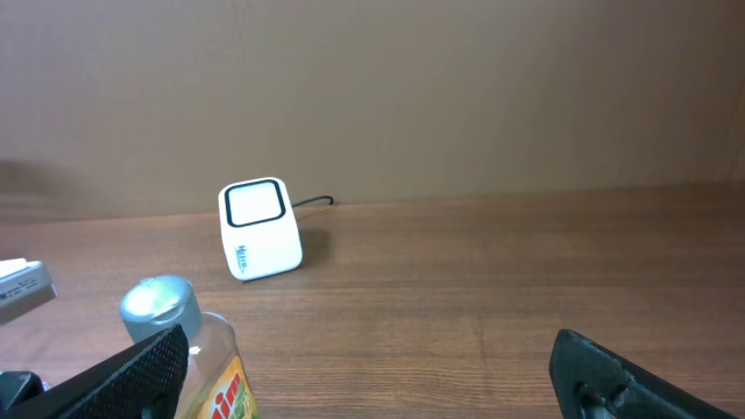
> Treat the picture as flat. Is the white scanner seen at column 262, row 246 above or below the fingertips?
above
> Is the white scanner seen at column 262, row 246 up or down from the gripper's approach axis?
down
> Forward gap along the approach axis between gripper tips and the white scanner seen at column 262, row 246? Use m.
about 0.318 m
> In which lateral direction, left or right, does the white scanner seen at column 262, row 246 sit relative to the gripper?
left
